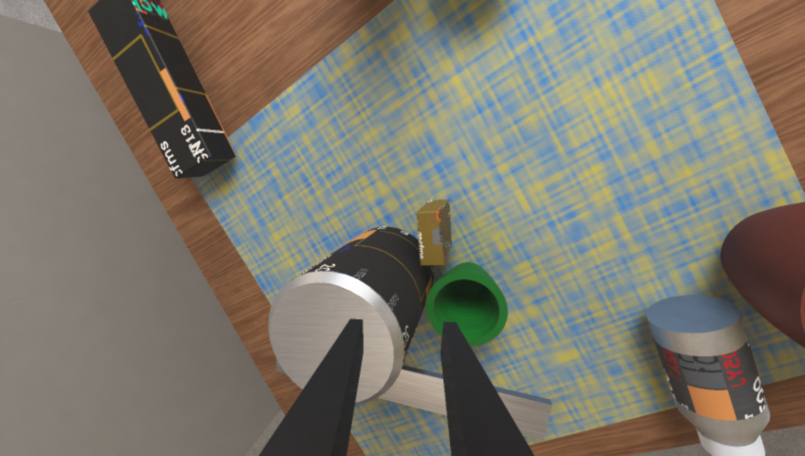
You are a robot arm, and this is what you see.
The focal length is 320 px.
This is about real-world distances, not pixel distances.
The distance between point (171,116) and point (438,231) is 22.5 cm.
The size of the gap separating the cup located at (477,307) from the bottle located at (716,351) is 9.2 cm.
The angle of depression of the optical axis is 71°.
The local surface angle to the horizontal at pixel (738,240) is 74°.
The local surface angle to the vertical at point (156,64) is 90°.
